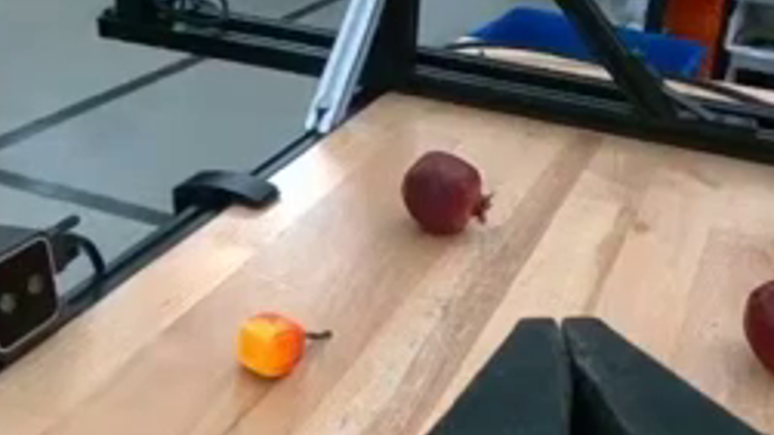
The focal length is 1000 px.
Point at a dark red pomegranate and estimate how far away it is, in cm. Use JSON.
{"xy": [442, 180], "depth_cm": 58.9}
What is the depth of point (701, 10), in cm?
286.3
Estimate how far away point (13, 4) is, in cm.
380.3
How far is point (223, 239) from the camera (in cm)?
57.2
